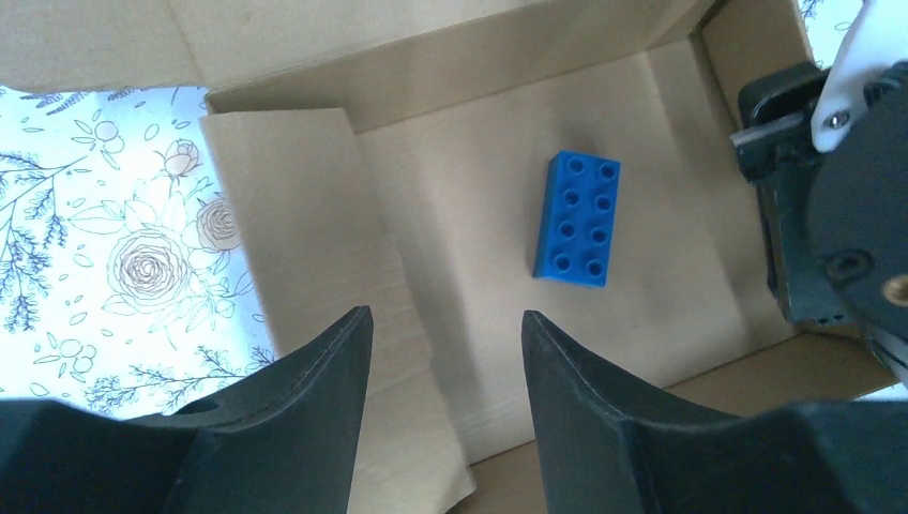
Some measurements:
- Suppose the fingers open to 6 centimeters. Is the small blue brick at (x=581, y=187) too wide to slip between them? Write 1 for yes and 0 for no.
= 0
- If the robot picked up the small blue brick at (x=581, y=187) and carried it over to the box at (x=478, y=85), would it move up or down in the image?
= up
